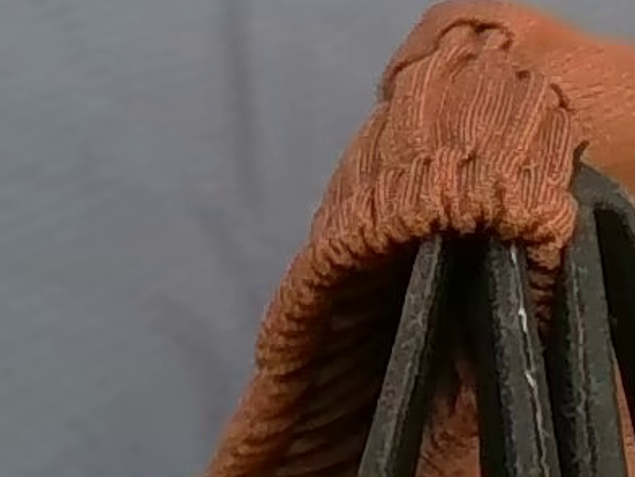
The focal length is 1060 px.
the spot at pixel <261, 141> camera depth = 37.5cm
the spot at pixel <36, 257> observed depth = 33.7cm
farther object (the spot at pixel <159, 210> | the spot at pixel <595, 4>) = the spot at pixel <595, 4>
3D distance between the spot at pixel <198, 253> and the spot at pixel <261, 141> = 5.0cm
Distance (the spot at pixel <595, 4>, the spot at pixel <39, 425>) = 28.1cm
